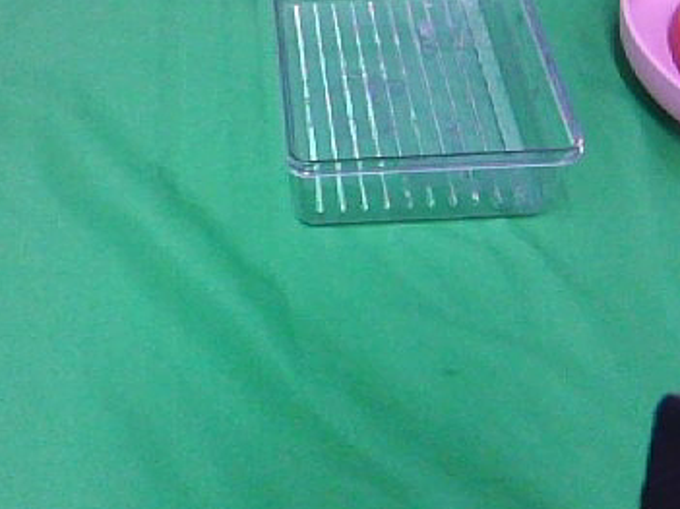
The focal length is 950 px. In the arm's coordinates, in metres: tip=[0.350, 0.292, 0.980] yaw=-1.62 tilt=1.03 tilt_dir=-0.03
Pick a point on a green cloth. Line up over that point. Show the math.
Green cloth: at (227, 461)
Spot straight below the gripper: below the image
Gap right in the image ≈ -0.012 m
Gap up in the image ≈ 0.111 m
Image right, in the arm's axes = (cos(yaw), sin(yaw)) = (cos(-1.62), sin(-1.62)) = (-0.049, -0.999)
Image up, in the arm's axes = (-sin(yaw), cos(yaw)) = (0.999, -0.049)
Move = gap right × image right + gap up × image up = -0.012 × (-0.049, -0.999) + 0.111 × (0.999, -0.049) = (0.111, 0.007) m
Target = tip + move = (0.350, 0.292) + (0.111, 0.007) = (0.461, 0.299) m
Length of the move = √(0.111² + 0.007²) = 0.111 m
Lined up already (within 0.02 m)? 0.111 ≥ 0.02, so no
